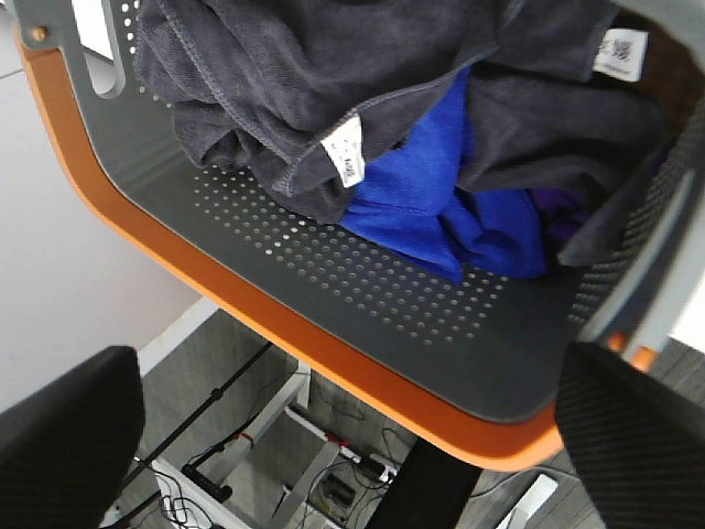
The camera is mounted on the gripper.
Question: How much do the fingers need to go left or right to get in line with the grey perforated basket at x=364, y=299 (centimetres)? Tell me briefly.
Answer: From here, 1.3 centimetres right.

Question: In the direction the gripper is pointing, how far off is the blue cloth at x=441, y=187 (centimetres)? Tell me briefly.
Answer: Still 22.2 centimetres.

Question: To line the hand up with the towel at x=277, y=66, how far left or right, and how far up or down (centimetres)? Tell me briefly.
Answer: 4.0 centimetres left and 5.4 centimetres up, roughly.

